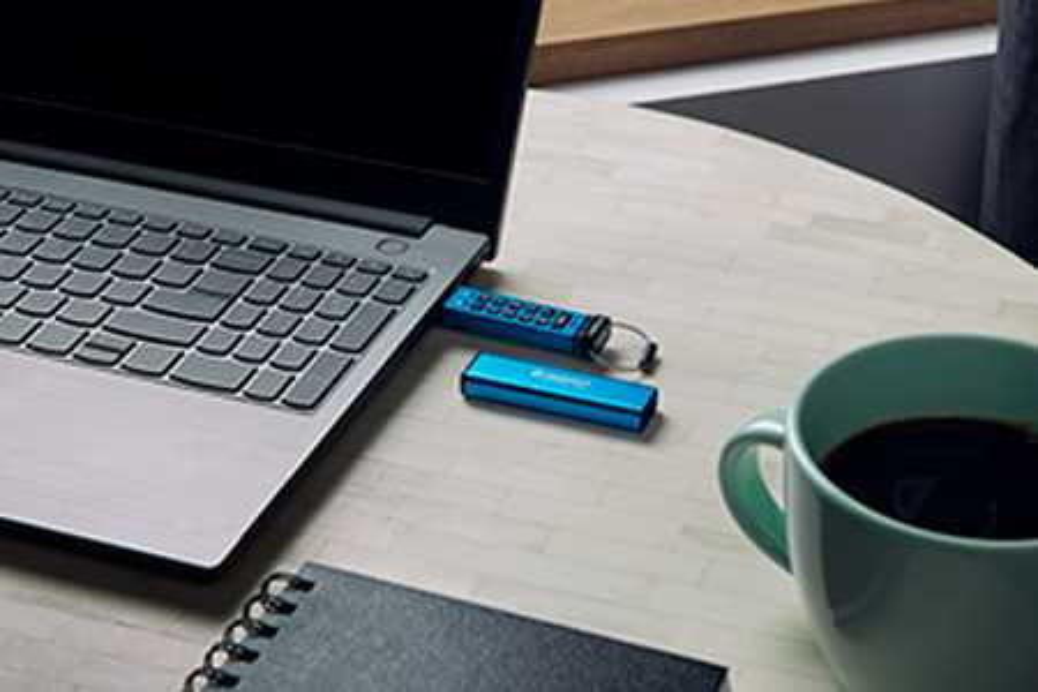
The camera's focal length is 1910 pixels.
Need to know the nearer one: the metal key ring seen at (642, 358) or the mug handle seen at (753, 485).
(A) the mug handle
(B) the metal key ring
(A)

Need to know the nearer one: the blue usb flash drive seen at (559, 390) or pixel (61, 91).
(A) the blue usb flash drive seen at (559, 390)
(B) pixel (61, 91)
(A)

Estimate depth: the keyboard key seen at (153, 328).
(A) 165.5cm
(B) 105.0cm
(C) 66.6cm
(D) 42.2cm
(C)

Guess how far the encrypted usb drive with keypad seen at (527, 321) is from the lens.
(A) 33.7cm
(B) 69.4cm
(B)

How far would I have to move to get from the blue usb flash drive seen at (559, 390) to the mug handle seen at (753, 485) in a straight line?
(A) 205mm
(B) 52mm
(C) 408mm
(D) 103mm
(D)

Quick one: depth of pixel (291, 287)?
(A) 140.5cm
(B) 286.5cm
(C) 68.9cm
(C)

